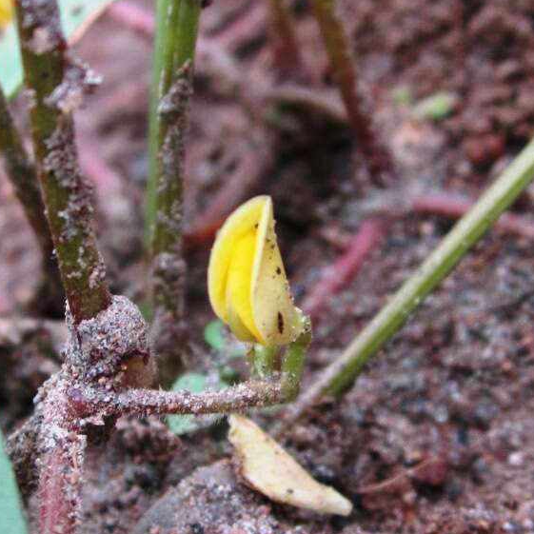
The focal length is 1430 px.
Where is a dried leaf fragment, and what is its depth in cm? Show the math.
Position in the image: (279, 471)
Opposite edges: (228, 434), (347, 515)
Span in pixels = √((347 − 228)² + (515 − 434)²) = 144 px
Physical span ≈ 1.0 cm
Depth = focal length × physical span ÷ span in pixels = 1430 × 1.0 ÷ 144 = 9.9 cm
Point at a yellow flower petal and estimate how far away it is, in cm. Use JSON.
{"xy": [252, 278], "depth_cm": 9.0}
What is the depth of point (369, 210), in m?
0.134
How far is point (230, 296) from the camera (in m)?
0.092
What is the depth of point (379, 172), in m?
0.135
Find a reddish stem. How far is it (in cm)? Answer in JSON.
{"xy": [58, 504], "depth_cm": 8.7}
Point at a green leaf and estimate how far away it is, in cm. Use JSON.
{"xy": [9, 77], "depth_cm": 11.8}
